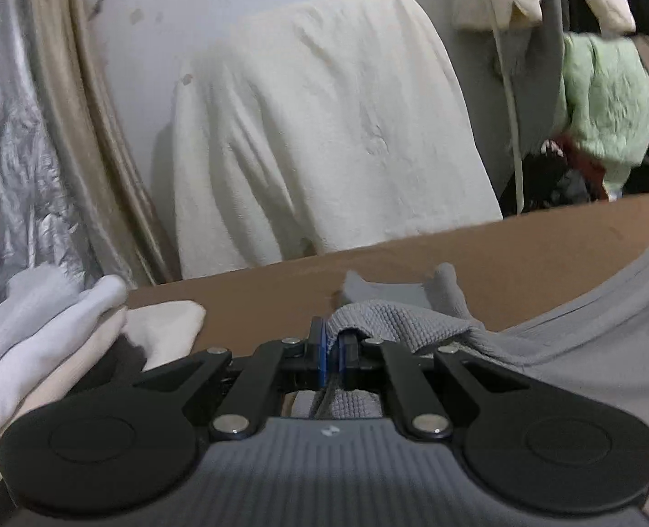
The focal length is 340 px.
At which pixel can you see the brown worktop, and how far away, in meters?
(484, 256), 0.483 meters

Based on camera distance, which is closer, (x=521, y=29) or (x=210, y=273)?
(x=521, y=29)

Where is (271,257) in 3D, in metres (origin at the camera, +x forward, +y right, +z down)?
(0.845, -0.131, -0.015)

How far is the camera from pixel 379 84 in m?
0.68

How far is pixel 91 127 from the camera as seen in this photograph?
0.93 m

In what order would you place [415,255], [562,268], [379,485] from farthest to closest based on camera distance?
[415,255] > [562,268] > [379,485]

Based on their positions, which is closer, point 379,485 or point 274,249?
point 379,485

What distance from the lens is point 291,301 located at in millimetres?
523

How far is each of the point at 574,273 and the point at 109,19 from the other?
1.80 m

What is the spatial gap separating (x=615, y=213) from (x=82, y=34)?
1737 mm

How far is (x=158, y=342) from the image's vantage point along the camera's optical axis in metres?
0.43

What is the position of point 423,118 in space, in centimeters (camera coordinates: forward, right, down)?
(69.0, 21.9, -32.4)

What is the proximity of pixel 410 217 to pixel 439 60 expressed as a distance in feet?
1.29

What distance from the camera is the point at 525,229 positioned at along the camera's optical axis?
512 millimetres

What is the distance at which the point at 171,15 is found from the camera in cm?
97.3

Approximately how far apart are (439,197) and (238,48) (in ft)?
1.93

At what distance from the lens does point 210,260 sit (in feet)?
2.92

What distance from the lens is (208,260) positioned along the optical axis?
89.2 cm
